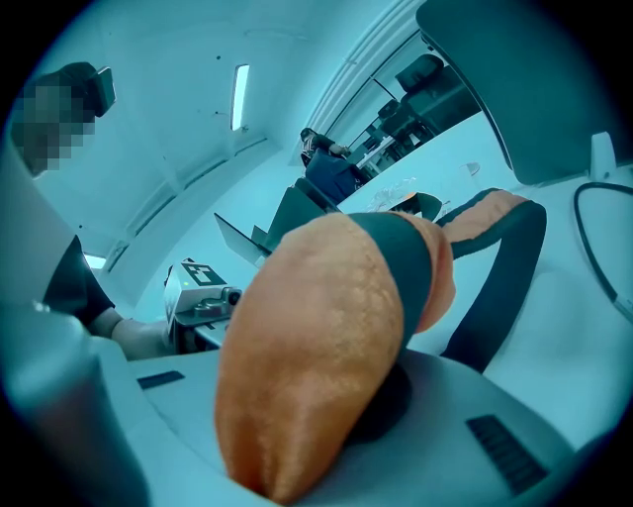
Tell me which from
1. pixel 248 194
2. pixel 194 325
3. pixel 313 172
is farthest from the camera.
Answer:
pixel 248 194

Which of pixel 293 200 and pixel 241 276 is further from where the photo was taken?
pixel 241 276

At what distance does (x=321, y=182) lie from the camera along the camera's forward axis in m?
1.134

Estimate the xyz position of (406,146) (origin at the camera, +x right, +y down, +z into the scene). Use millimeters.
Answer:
(1163, -1476, 1561)

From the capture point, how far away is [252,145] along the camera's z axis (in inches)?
111.57

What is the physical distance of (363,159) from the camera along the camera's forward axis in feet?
7.312

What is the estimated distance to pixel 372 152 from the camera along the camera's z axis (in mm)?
2059

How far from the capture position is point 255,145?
2.859m

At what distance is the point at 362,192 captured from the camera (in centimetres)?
77.3

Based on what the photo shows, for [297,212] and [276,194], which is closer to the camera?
[297,212]

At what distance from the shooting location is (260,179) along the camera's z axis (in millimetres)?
2766

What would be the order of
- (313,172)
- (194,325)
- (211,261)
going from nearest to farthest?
(194,325) → (313,172) → (211,261)

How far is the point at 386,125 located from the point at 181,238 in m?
3.655

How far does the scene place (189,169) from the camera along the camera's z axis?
2100 mm

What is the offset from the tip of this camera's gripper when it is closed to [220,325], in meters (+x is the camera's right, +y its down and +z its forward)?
(-0.106, 0.025, 0.038)

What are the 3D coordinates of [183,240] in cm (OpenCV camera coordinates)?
(-243.9, -30.1, 213.7)

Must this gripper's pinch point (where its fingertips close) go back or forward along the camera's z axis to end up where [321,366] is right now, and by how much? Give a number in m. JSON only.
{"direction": "back", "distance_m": 0.055}

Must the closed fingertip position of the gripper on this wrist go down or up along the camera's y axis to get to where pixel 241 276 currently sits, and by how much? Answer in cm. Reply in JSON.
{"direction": "down", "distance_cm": 28.6}

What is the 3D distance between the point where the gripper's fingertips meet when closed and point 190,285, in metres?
0.142

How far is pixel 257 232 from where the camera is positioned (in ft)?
4.396

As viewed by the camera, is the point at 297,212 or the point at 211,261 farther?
the point at 211,261

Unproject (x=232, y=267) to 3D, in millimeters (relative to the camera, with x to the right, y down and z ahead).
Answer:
(-1485, 188, 2359)

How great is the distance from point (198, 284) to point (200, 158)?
11.464 ft

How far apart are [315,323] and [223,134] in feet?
11.728

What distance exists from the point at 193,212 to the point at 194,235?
0.456m

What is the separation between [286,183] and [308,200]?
296.5 cm

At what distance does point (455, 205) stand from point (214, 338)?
1.238ft
